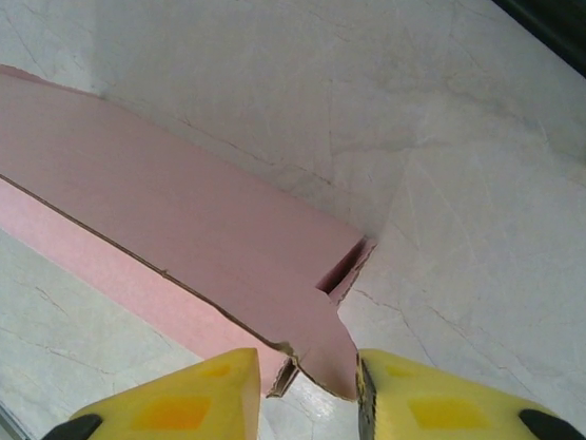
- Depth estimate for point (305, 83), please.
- 23.8 cm
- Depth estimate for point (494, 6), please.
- 21.0 cm
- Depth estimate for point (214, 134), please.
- 25.5 cm
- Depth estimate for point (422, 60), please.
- 22.1 cm
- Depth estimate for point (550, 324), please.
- 21.2 cm
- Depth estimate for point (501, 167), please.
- 21.4 cm
